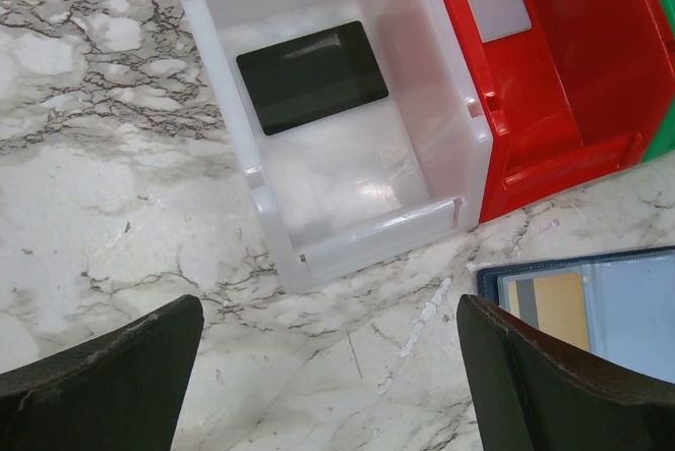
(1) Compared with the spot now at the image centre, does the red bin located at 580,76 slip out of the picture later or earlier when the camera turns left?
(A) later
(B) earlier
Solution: B
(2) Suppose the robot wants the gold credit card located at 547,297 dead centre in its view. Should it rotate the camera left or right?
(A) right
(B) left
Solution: A
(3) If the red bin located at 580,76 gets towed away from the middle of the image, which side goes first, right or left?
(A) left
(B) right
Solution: B
